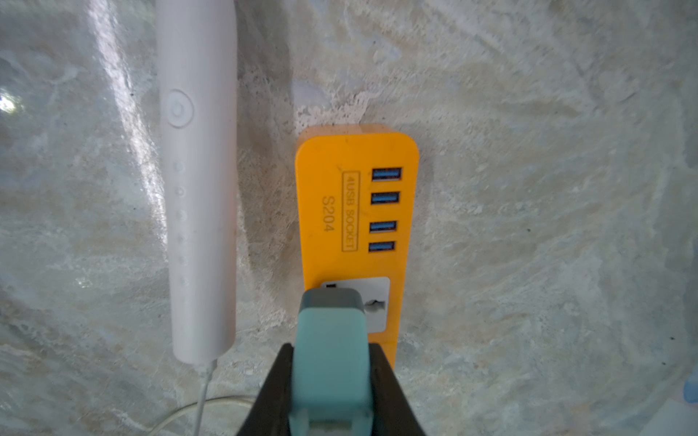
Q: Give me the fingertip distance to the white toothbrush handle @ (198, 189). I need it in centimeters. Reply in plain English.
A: 7.7 centimetres.
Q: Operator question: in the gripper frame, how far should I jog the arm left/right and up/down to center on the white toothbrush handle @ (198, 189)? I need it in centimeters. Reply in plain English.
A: It's 4.7 centimetres left and 5.9 centimetres up in the gripper's frame.
